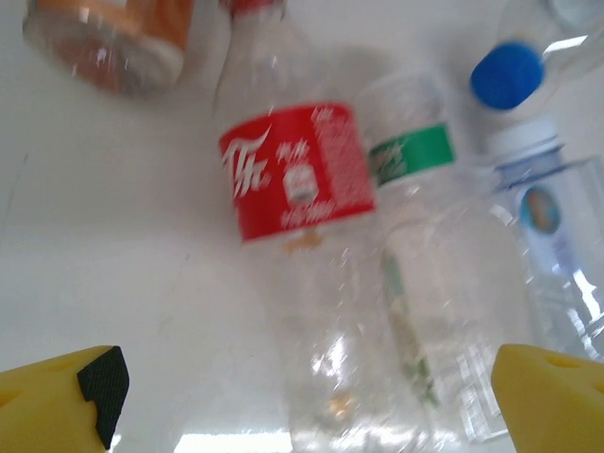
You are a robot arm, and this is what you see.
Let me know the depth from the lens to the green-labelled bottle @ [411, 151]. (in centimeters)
~16.4 centimetres.
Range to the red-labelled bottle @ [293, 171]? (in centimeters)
~13.7 centimetres.
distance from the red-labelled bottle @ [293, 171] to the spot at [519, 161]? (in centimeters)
~12.6 centimetres.
